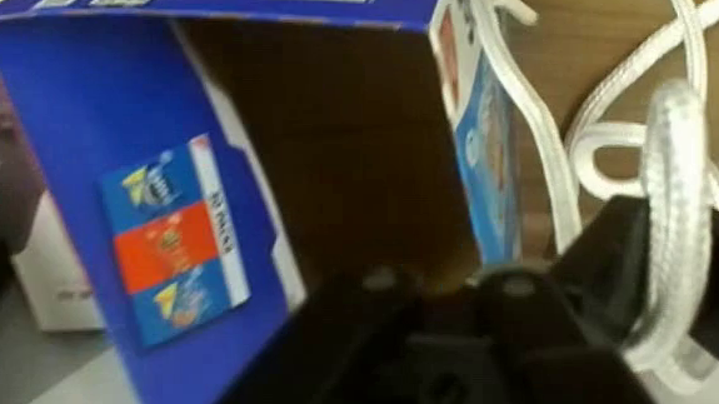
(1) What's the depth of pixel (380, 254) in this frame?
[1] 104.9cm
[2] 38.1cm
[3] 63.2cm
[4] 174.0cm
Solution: [3]
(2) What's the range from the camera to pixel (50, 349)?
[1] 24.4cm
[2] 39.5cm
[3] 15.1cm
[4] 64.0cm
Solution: [4]
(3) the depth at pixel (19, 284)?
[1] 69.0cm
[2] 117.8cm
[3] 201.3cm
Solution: [1]
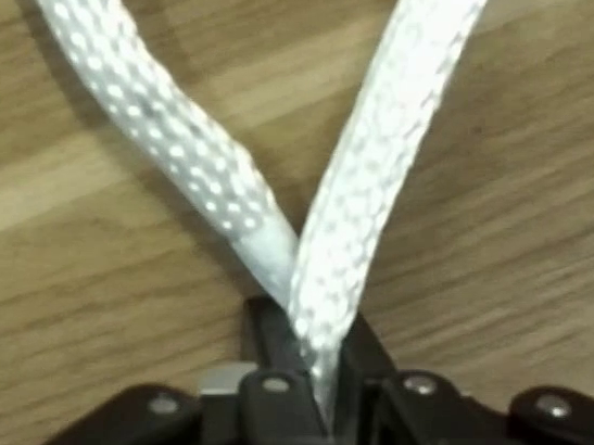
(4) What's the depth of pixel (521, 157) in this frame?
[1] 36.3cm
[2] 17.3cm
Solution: [2]
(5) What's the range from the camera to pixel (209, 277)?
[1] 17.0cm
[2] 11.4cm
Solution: [1]
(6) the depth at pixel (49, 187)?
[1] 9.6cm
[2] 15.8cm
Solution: [2]
